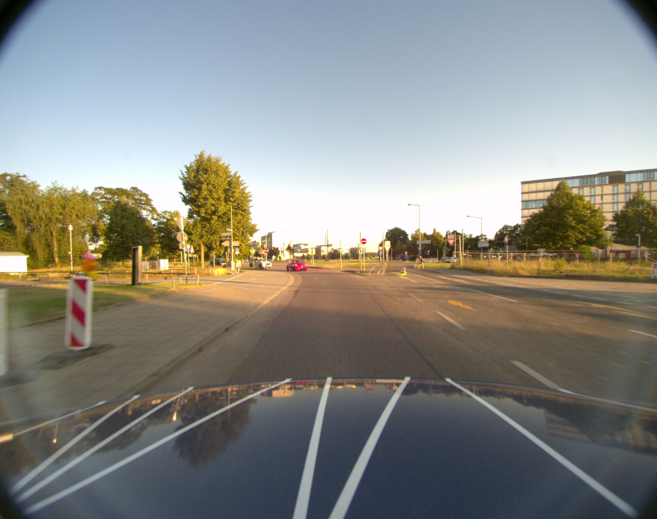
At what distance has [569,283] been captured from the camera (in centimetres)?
1402

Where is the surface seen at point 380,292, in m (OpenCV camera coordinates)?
(2.28, 1.38, 10.45)

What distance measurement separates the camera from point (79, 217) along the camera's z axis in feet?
100

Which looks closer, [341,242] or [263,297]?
[263,297]

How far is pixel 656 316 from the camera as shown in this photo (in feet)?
19.7

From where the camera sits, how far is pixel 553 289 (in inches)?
451

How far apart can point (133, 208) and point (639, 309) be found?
154 feet

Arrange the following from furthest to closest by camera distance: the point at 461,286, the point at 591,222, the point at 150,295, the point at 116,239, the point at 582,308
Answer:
the point at 591,222 → the point at 116,239 → the point at 461,286 → the point at 150,295 → the point at 582,308

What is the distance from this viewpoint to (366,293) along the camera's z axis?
1021cm

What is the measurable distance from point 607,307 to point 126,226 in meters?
44.9

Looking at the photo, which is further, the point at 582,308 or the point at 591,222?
the point at 591,222

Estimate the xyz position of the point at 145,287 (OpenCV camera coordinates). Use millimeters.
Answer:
(-9961, 1363, 12447)

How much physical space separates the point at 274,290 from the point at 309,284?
268 centimetres

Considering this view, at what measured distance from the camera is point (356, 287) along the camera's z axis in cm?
1240

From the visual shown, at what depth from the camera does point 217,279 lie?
56.6 ft

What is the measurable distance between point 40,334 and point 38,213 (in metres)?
35.9

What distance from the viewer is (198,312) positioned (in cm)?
691

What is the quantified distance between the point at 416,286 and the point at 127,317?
11.8 m

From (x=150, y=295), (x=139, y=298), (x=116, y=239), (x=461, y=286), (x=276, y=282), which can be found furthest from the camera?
(x=116, y=239)

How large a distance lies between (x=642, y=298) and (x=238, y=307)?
1533 cm

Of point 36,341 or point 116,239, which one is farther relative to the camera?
point 116,239

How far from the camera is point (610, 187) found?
3009 inches

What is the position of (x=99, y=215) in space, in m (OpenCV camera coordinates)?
(-31.30, -6.30, 31.36)
